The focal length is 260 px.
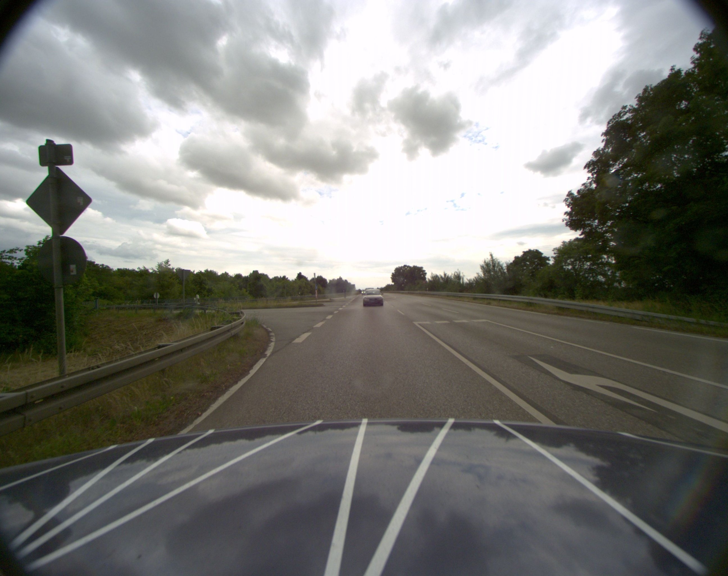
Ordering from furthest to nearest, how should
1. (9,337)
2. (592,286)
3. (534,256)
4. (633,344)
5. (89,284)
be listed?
(534,256) > (592,286) > (89,284) > (9,337) > (633,344)

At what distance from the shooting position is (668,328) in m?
7.91

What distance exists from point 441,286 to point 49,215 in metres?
39.1

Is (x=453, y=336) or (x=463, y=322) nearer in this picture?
(x=453, y=336)

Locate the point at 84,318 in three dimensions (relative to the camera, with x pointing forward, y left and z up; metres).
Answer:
(14.31, 15.71, -1.54)

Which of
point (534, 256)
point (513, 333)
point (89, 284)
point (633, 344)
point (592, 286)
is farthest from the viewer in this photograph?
point (534, 256)

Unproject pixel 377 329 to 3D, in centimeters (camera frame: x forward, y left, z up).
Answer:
(1008, -46, -153)

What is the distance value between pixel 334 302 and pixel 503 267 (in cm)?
1759

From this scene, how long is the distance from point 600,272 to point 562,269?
4.92m

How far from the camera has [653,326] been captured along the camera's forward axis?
829 centimetres

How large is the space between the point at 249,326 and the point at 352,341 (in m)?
4.54

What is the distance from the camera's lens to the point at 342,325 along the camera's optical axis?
443 inches

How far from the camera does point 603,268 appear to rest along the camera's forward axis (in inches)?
1388

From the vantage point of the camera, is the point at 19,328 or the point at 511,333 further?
the point at 19,328

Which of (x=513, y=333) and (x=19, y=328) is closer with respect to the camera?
(x=513, y=333)

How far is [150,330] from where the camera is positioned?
1298 centimetres

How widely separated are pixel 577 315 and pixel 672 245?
3.85 meters

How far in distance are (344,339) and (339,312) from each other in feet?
30.9

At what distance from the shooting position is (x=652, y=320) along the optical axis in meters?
8.51

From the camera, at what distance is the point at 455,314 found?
14.2m

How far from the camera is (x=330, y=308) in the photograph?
21.6 m

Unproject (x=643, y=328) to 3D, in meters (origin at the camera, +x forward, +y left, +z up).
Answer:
(8.32, -9.03, -1.24)

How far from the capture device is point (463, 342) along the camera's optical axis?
752cm
